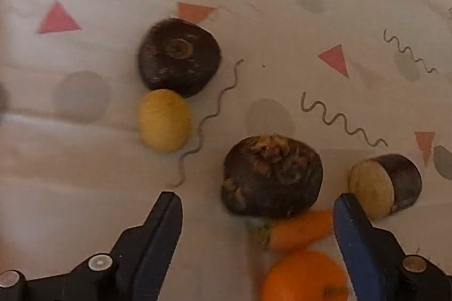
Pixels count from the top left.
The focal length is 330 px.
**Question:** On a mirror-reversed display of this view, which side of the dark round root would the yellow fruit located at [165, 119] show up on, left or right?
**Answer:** right

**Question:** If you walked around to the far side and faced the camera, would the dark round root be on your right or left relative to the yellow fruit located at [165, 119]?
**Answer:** left

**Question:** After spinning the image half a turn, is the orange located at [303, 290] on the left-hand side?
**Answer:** yes

